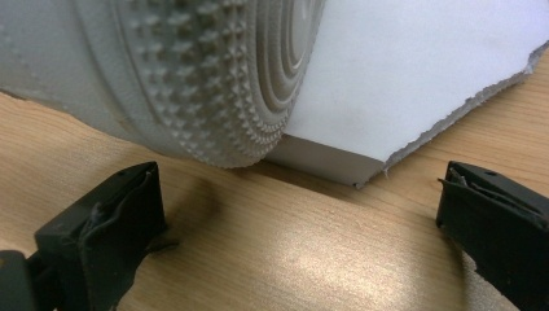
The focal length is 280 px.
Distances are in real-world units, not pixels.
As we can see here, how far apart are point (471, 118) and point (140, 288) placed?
0.495ft

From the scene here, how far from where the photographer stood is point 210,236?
0.321 ft

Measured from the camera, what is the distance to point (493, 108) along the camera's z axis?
0.132m

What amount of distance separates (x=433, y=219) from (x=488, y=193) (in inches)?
1.34

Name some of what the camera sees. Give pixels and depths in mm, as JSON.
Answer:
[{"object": "wooden table", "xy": [291, 258], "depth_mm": 93}]

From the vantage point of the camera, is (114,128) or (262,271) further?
(262,271)

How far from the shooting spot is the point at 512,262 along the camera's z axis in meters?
0.062

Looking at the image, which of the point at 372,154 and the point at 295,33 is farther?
the point at 372,154

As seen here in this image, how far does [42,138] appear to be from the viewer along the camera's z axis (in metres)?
0.124

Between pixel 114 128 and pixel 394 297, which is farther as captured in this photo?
pixel 394 297

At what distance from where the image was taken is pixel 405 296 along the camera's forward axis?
0.283 ft

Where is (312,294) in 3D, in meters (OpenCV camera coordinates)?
(0.012, 0.043, 0.087)

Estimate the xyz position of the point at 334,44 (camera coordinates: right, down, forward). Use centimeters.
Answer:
(2.8, -5.1, 12.9)

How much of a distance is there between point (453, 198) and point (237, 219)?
0.223 feet

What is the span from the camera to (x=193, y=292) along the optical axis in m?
0.088

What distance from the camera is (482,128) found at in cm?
12.5

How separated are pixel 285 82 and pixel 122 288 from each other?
0.063m

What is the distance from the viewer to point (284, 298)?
0.086 metres
